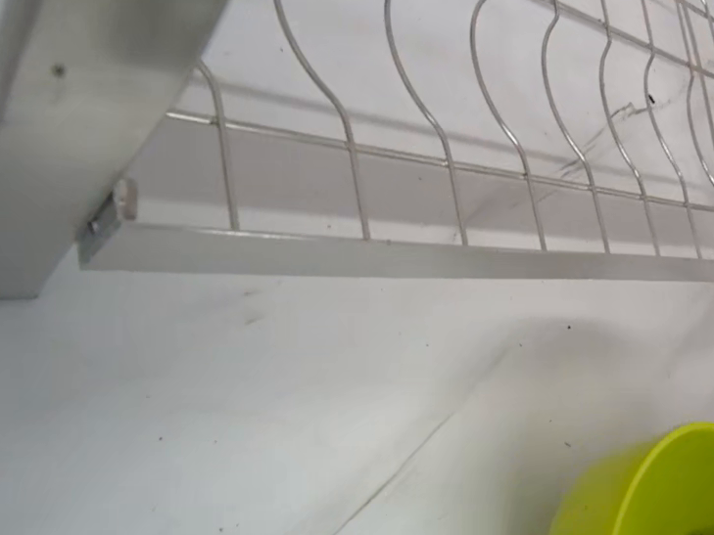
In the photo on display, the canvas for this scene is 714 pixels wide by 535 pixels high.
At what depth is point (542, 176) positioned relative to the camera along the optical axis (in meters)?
0.302

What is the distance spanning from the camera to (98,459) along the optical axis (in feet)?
0.636

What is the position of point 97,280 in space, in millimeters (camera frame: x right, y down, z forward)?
(-65, 4, 206)

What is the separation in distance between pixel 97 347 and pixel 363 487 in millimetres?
87

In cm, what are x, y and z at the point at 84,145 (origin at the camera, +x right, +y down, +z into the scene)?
(-3.9, -1.7, 11.7)

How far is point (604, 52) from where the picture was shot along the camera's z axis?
1.177 feet

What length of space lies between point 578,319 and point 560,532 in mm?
109

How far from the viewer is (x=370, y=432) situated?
0.761 feet

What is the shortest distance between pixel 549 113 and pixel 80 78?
0.849 feet

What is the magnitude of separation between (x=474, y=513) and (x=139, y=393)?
0.121 metres

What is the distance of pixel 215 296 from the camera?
219mm

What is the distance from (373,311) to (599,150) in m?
0.171

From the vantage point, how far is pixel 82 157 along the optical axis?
0.401 feet

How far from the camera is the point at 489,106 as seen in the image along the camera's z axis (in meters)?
0.296

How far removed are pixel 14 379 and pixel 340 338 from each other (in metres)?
0.088

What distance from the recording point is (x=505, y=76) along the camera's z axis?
306 mm

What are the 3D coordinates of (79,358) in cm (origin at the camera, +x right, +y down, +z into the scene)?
(-6.7, 2.3, 19.9)

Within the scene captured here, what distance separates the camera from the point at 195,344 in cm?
21.3
